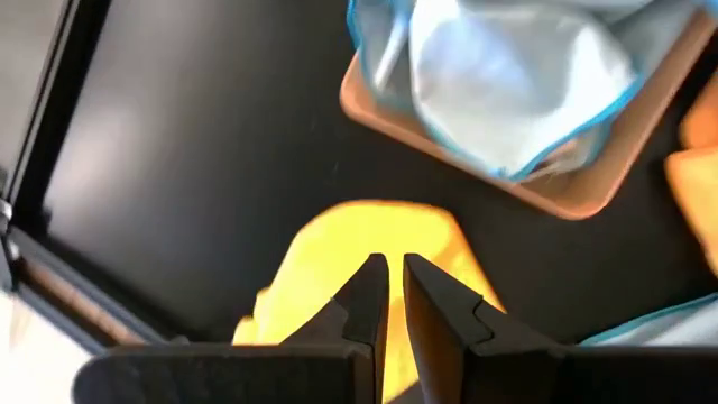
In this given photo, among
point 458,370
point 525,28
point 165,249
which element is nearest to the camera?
point 458,370

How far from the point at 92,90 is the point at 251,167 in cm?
21.6

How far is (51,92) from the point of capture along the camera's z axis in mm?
391

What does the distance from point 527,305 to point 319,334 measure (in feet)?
0.888

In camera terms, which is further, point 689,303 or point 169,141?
point 169,141

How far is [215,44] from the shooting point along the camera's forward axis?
1.141 ft

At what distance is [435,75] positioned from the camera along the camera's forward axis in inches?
8.54

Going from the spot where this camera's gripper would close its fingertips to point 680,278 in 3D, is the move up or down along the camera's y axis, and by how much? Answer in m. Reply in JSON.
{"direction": "down", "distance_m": 0.033}

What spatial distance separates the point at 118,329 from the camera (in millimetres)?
384

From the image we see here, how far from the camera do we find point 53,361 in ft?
1.345

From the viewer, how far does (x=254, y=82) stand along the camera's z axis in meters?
0.340

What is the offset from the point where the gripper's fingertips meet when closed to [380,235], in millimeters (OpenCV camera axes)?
(5, 4, 176)

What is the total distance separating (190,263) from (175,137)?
129 mm

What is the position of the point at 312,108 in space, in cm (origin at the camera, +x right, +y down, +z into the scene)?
(-4.4, -8.7, 32.6)

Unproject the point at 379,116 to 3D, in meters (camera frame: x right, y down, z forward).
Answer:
(0.012, -0.059, 0.240)

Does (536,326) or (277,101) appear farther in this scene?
(277,101)

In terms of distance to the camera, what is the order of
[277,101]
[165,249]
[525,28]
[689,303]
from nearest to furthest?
[525,28], [689,303], [277,101], [165,249]

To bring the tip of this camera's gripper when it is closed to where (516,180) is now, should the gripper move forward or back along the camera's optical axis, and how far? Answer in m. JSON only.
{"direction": "forward", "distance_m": 0.114}

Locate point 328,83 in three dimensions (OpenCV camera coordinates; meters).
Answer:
(-0.030, -0.107, 0.320)

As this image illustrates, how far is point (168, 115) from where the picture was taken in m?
0.369

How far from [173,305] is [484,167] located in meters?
0.342

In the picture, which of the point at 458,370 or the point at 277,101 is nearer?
the point at 458,370

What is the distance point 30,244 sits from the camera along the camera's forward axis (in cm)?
41.5

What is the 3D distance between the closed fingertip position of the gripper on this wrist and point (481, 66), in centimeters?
16.0

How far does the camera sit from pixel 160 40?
14.37 inches

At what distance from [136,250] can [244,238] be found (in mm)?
136

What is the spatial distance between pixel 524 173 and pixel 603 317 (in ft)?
0.470
